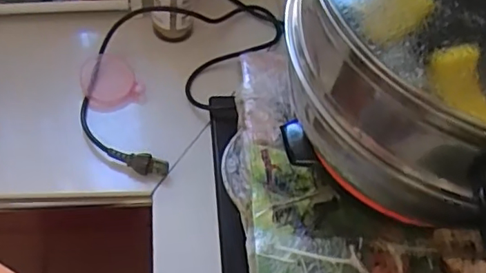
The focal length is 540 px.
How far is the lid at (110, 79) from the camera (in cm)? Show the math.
Endpoints: (80, 85), (143, 85)
True span ≈ 9.0 cm
Apparent span = 143 − 80 = 63 px
Distance = focal length × true span ÷ apparent span = 540 × 9.0 ÷ 63 = 77.1 cm
